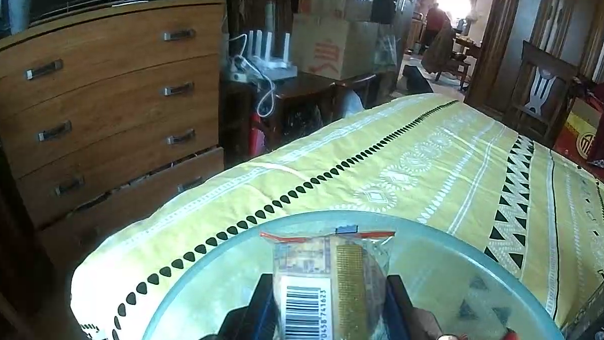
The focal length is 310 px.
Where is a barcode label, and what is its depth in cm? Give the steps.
Location: (306, 327)
Edges: (280, 315), (331, 315)
Span in pixels = 331 − 280 = 51 px
Physical span ≈ 1.7 cm
Depth = focal length × physical span ÷ span in pixels = 310 × 1.7 ÷ 51 = 10.3 cm
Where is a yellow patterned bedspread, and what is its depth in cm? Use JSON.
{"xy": [426, 159], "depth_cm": 67.0}
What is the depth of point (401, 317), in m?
0.09
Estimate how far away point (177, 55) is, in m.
0.78
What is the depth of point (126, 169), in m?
0.82
